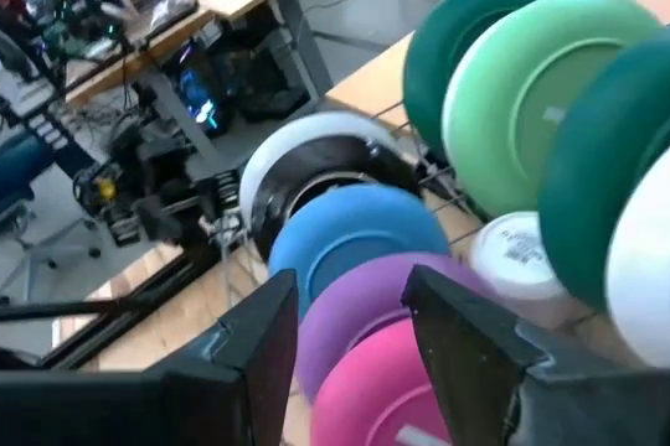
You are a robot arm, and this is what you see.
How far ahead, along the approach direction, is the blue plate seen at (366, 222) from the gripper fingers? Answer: 262 mm ahead.
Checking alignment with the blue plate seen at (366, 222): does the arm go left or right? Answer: Right!
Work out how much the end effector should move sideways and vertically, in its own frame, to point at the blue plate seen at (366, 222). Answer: You'd move 35 mm to the right and 77 mm down.
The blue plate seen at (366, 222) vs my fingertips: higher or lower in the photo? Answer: In the photo, the blue plate seen at (366, 222) appears higher than the fingertips.
